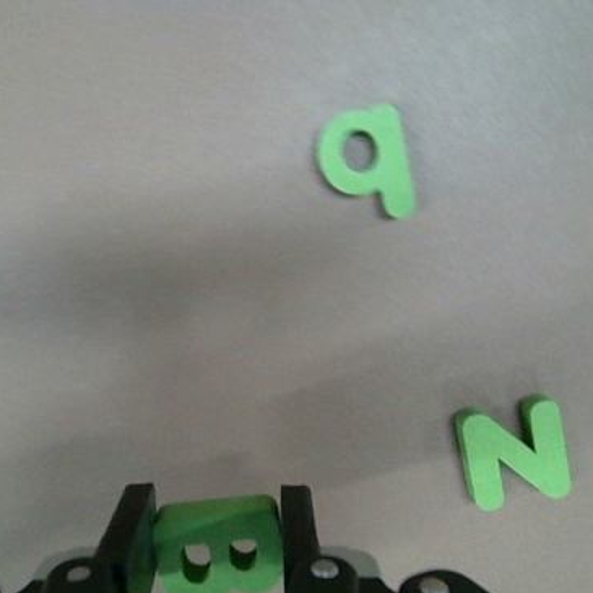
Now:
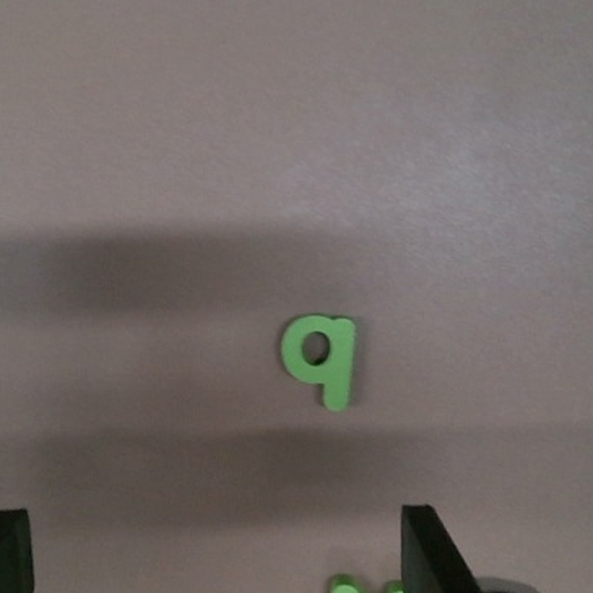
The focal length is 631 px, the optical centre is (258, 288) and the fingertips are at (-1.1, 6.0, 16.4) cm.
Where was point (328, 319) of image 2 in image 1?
[364, 112]
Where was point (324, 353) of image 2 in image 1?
[371, 153]
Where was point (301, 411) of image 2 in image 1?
[365, 233]
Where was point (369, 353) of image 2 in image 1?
[422, 137]
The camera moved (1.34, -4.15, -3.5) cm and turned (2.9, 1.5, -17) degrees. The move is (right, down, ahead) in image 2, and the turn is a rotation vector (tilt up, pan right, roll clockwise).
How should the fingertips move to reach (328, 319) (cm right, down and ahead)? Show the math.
Same point in image 1: (364, 112)
Lens distortion: small
With the camera's turn undone = (364, 112) rotated by (-2.9, -1.5, 17) degrees = (388, 182)
Disparity in y = 182 - 319 = -137 px
Pixels from centre = 182 - 288 = -106 px
Depth = (focal length · move down - pixels from centre · move ahead) / disparity = (631 · (-4.15) - (-106) · (-3.5)) / (-137) = (-2618.65 - 371) / (-137) = -2989.65 / (-137) = 21.8 cm
Right of the camera = (x - centre x) · depth / focal length = (328 - 258) · 21.8 / 631 = 2.4 cm
Down from the camera = (y - centre y) · depth / focal length = (319 - 288) · 21.8 / 631 = 1.1 cm
Offset = (right, down, depth) - fingertips = (2.4, 1.1, 21.8) - (-1.1, 6.0, 16.4) = (3.5, -4.9, 5.4) cm
Would closing now pinch that exact spot? no
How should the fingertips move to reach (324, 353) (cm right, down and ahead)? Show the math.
Same point in image 1: (371, 153)
Lens distortion: small
With the camera's turn undone = (371, 153) rotated by (-2.9, -1.5, 17) degrees = (383, 222)
Disparity in y = 222 - 353 = -131 px
Pixels from centre = 222 - 288 = -66 px
Depth = (focal length · move down - pixels from centre · move ahead) / disparity = (631 · (-4.15) - (-66) · (-3.5)) / (-131) = (-2618.65 - 231) / (-131) = -2849.65 / (-131) = 21.8 cm
Right of the camera = (x - centre x) · depth / focal length = (324 - 258) · 21.8 / 631 = 2.3 cm
Down from the camera = (y - centre y) · depth / focal length = (353 - 288) · 21.8 / 631 = 2.2 cm
Offset = (right, down, depth) - fingertips = (2.3, 2.2, 21.8) - (-1.1, 6.0, 16.4) = (3.4, -3.8, 5.4) cm
Would closing now pinch that exact spot? no
